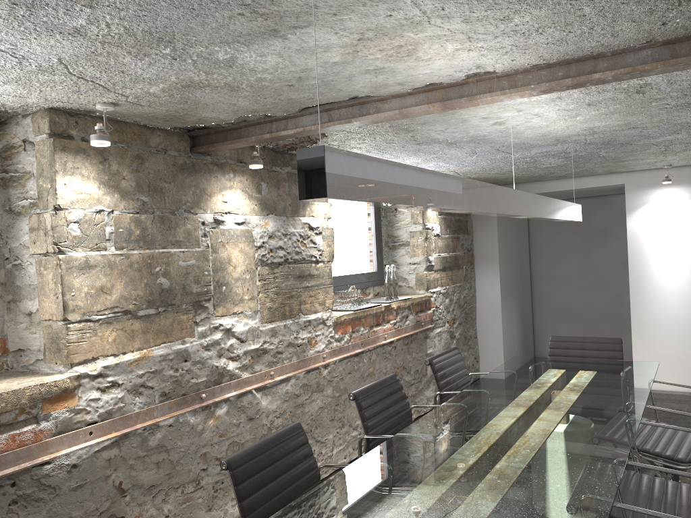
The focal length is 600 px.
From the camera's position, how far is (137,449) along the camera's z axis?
268 centimetres

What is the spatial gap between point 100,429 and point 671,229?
5.34 metres

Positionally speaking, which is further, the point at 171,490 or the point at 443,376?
the point at 443,376

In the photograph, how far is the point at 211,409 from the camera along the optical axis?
3098 millimetres

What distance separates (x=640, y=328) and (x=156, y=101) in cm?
523

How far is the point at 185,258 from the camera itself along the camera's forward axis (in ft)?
9.76

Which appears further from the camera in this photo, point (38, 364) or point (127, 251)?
point (127, 251)

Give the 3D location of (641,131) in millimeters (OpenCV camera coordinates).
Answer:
(1820, -782, 3681)

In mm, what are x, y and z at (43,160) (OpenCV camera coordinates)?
(-1225, -398, 2427)

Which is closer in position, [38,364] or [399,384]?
[38,364]

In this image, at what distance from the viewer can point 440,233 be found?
230 inches

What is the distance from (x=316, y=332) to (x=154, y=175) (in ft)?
5.19

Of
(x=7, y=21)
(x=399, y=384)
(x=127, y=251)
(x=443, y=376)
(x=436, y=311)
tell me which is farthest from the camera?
(x=436, y=311)

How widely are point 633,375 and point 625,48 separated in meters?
2.11

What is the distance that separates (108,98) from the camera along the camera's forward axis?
7.62 feet

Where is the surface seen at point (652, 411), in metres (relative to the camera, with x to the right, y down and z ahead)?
(2.64, 1.31, 5.15)

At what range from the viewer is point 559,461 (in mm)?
2174

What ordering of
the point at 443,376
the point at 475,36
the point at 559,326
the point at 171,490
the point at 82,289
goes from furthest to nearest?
1. the point at 559,326
2. the point at 443,376
3. the point at 171,490
4. the point at 82,289
5. the point at 475,36

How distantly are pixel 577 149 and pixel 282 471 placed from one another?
10.5 ft

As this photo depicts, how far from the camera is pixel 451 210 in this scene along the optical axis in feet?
6.55

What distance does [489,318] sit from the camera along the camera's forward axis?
21.9 feet

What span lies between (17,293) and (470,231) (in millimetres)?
4945

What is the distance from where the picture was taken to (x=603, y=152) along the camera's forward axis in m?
4.49
